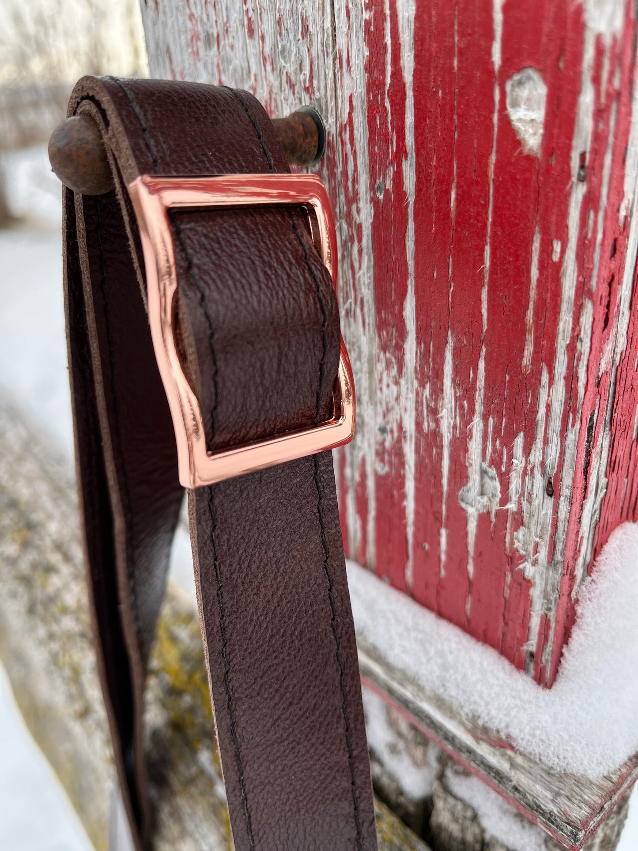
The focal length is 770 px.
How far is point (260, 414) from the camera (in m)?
0.153
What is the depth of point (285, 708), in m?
0.175
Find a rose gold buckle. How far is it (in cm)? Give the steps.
Pixel: (163, 317)
Edge pixels: (207, 177), (250, 470)
Size in pixels = √((250 - 207)² + (470 - 177)²) = 296 px
Actual size ≈ 5.6 cm
Depth = focal length × actual size / size in pixels = 770 × 5.6 / 296 = 14.6 cm
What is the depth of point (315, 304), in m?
0.154
